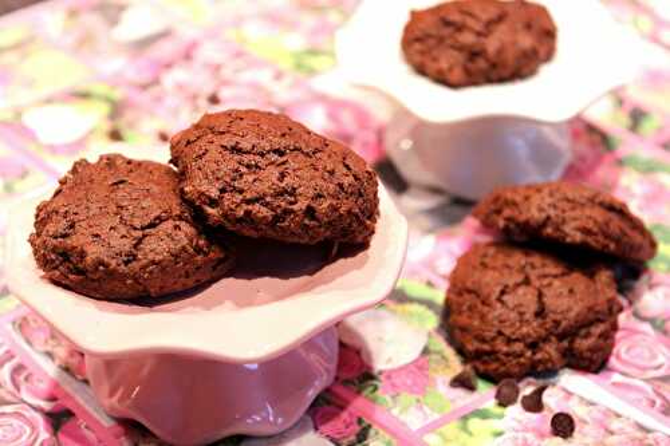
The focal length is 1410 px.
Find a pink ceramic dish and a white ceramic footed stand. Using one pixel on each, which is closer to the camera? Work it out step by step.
Pink ceramic dish: pixel (227, 303), depth ~ 42.8 cm
White ceramic footed stand: pixel (477, 152), depth ~ 57.7 cm
Comparison: 42.8 < 57.7
Closer: pink ceramic dish
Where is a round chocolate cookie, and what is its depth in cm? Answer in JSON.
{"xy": [274, 180], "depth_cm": 41.9}
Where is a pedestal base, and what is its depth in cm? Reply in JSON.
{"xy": [215, 391], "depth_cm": 45.8}
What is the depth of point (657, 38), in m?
0.69
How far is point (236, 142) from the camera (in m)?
0.43
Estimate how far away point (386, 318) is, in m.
0.52
